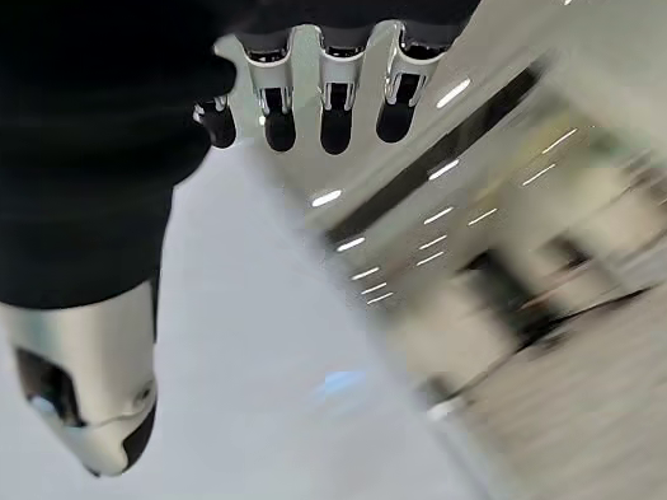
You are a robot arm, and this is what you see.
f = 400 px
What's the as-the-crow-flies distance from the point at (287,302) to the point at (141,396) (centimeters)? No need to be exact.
50 cm
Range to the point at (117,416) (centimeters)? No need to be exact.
11 cm
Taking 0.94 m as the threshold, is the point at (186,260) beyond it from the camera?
Nope
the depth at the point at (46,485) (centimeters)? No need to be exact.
50 cm
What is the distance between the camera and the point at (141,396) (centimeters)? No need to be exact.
11 cm
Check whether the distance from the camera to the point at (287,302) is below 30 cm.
Nope
